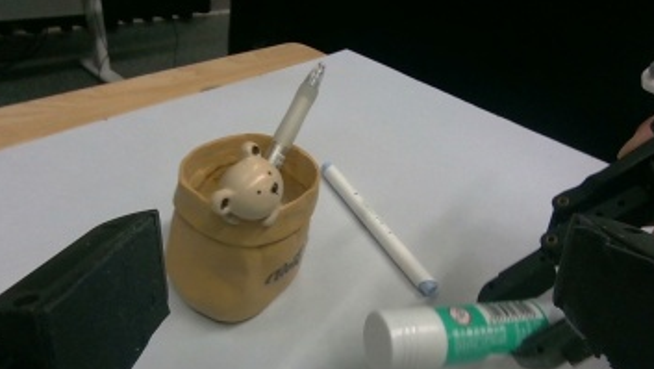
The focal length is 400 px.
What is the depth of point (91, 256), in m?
0.07
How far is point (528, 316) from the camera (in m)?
0.18
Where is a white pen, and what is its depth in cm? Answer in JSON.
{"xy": [378, 229], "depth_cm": 30.0}
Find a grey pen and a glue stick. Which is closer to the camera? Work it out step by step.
Grey pen: pixel (297, 115), depth ≈ 22.7 cm
Glue stick: pixel (454, 329), depth ≈ 16.4 cm
Depths: 16.4 < 22.7
Answer: glue stick
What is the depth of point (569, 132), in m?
0.94
